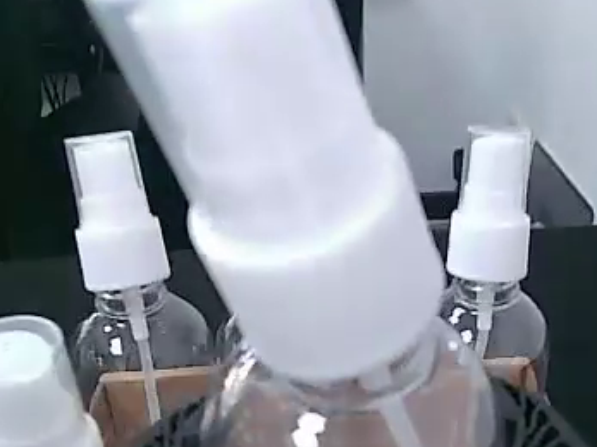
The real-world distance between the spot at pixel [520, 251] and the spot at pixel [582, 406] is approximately 3.8 inches.
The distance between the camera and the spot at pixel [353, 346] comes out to 3.2 inches.
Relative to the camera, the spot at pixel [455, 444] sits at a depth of 3.8 inches.
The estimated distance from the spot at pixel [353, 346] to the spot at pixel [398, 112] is 63.6 inches.
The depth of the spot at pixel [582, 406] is 12.0 inches.
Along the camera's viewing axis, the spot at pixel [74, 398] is 6.3 inches out.
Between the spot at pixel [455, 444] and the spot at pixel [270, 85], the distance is 2.2 inches.
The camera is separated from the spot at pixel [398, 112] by 65.5 inches.
